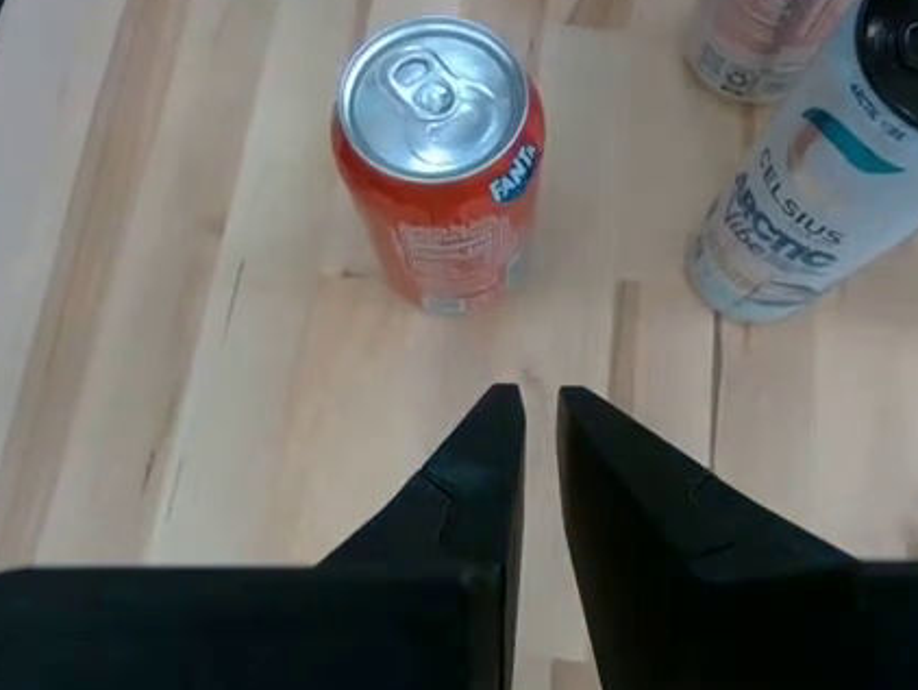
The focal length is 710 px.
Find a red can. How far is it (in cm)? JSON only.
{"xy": [440, 114], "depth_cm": 20.0}
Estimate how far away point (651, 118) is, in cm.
33.3
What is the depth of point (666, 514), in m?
0.067
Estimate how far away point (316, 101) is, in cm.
33.7
